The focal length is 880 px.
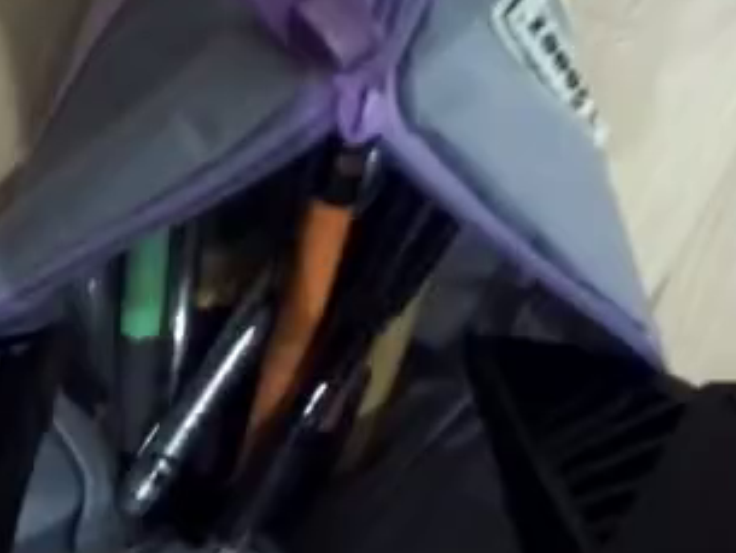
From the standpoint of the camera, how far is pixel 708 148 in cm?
27.0

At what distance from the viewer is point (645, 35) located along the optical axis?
0.820ft

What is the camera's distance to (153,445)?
23.1 cm

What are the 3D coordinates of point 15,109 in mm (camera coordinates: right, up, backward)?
(-89, 42, -214)

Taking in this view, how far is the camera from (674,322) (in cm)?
29.4

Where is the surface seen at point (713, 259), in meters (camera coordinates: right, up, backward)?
(0.105, 0.005, -0.287)

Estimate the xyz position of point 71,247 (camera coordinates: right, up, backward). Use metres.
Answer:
(-0.054, 0.005, -0.157)

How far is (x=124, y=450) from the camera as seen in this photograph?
0.775 ft

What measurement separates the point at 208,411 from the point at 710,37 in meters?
0.170

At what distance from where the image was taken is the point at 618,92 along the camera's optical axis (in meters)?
0.255

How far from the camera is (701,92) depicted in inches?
10.30

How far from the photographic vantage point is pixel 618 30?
24.7 cm

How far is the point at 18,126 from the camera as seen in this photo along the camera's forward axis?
0.709 ft
